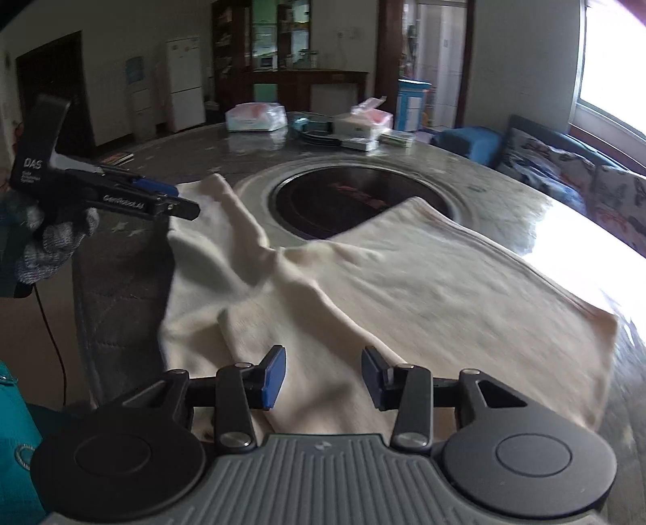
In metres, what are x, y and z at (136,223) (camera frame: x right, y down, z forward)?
(-0.232, -0.070, 0.319)

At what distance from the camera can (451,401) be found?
89 millimetres

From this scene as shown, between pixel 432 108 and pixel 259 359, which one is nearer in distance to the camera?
pixel 259 359

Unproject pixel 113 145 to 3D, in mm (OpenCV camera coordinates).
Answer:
(-3136, -2009, 3360)

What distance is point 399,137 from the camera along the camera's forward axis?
1.853ft

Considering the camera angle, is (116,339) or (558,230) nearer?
(116,339)

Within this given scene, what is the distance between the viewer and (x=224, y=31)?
3083 millimetres

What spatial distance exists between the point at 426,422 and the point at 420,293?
0.176 metres

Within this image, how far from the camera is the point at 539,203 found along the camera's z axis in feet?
1.328

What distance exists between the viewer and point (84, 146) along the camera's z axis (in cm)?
303.1

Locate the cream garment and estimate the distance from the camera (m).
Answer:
(403, 291), 0.231 m

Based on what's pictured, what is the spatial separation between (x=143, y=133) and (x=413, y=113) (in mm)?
3681

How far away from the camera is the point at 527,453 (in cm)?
4.2

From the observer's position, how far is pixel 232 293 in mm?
221

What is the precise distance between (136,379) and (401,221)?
0.950 ft

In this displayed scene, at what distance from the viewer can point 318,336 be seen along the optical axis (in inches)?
7.55

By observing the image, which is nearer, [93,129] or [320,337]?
[320,337]

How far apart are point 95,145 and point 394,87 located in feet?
13.491
